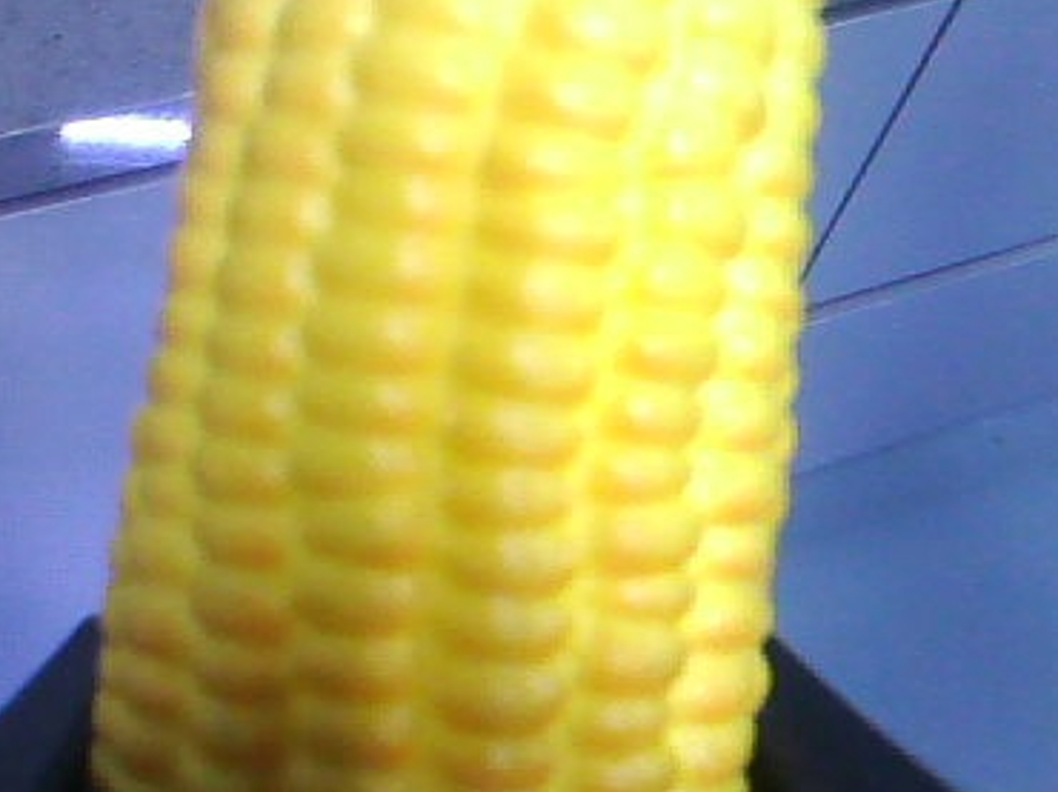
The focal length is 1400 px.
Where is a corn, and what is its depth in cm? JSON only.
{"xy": [438, 610], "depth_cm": 8.5}
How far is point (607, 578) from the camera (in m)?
0.086
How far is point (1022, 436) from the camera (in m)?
1.569
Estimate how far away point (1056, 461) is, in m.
1.557
